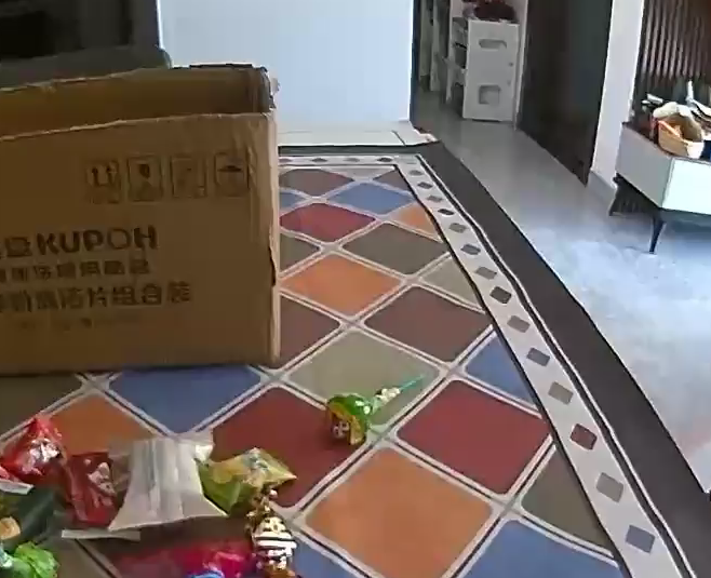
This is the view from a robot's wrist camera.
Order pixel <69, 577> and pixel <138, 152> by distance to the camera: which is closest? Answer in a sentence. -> For pixel <69, 577> versus pixel <138, 152>, closer to the camera is pixel <69, 577>.
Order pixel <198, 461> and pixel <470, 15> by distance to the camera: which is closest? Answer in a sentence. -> For pixel <198, 461> versus pixel <470, 15>, closer to the camera is pixel <198, 461>.
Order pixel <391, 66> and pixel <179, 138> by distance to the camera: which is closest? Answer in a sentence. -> For pixel <391, 66> versus pixel <179, 138>, closer to the camera is pixel <179, 138>.
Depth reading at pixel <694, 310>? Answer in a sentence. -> The depth of pixel <694, 310> is 199cm.
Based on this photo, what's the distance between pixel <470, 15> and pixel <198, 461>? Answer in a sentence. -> In the real scene, pixel <470, 15> and pixel <198, 461> are separated by 369cm, point to point.
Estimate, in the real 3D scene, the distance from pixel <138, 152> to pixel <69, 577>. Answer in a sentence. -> As the crow flies, pixel <138, 152> to pixel <69, 577> is 20cm.
